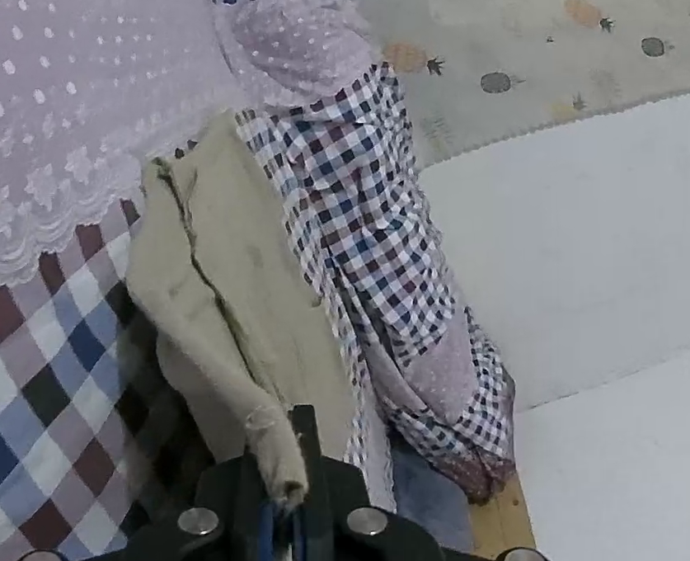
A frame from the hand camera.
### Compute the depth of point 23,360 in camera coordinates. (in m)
~0.21 m

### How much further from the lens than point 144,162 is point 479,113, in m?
~1.03 m

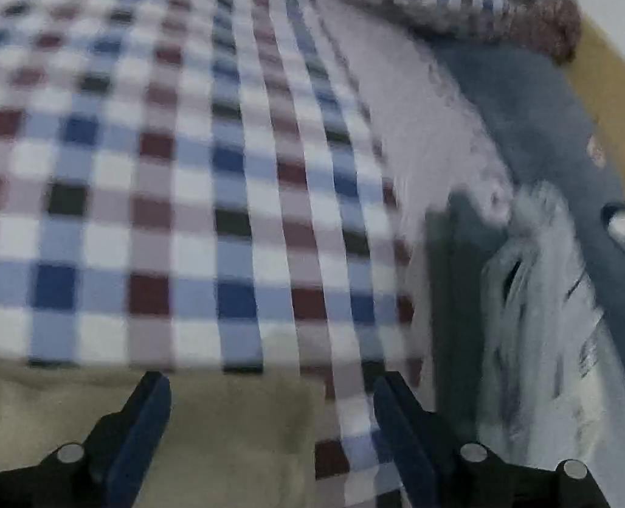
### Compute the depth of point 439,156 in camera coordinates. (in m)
~0.43 m

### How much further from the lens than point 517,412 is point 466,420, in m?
~0.04 m

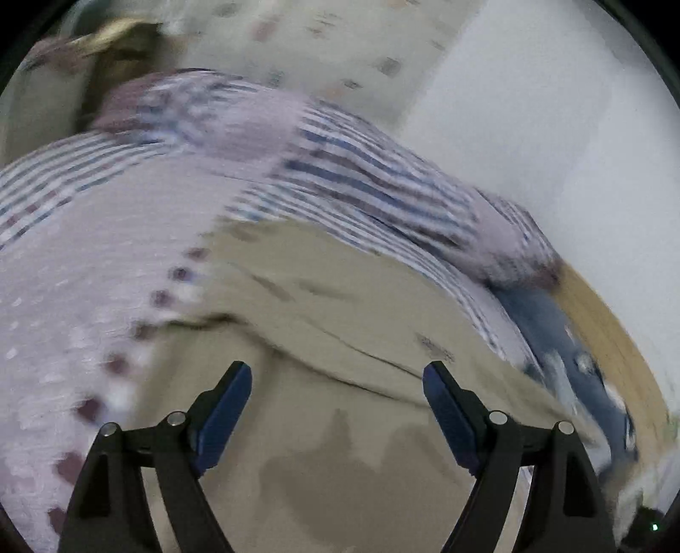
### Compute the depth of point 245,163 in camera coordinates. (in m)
~0.57 m

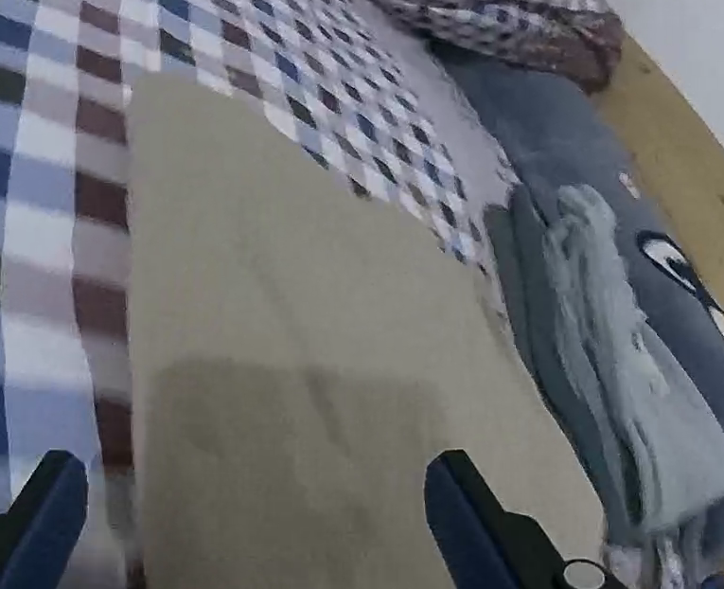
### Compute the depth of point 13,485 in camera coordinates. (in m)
~0.11 m

